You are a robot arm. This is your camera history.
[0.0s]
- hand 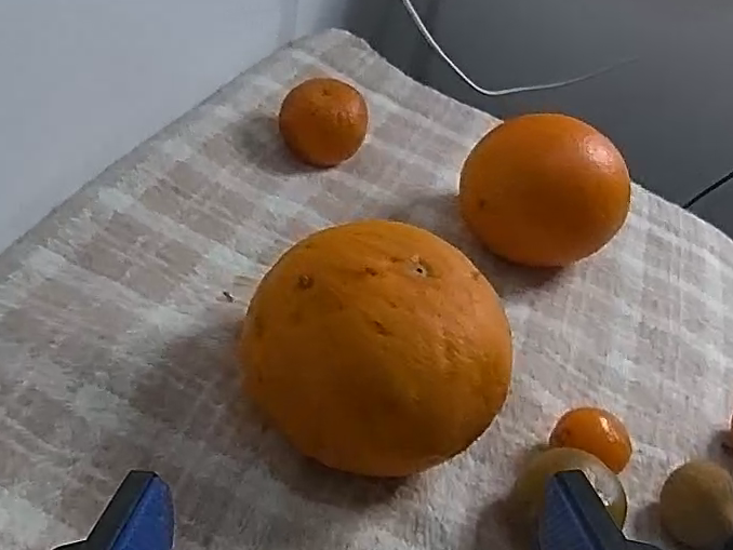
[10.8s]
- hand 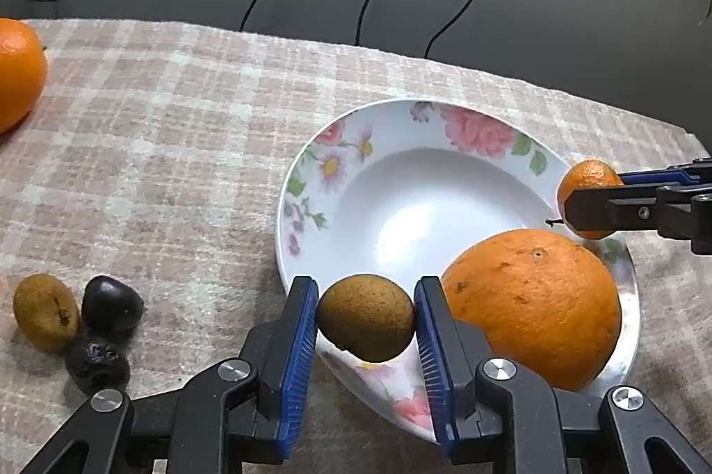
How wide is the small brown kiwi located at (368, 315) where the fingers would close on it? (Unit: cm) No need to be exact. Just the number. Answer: 3
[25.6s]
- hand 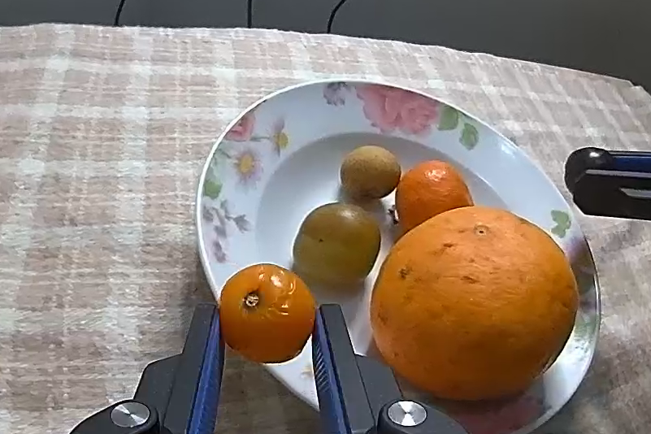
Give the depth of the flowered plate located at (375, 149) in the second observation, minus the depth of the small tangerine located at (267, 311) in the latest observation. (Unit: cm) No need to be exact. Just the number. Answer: 10
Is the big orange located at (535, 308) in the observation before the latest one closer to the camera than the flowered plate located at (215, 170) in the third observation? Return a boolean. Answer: True
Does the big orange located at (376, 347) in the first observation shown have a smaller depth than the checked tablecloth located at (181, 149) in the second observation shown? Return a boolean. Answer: True
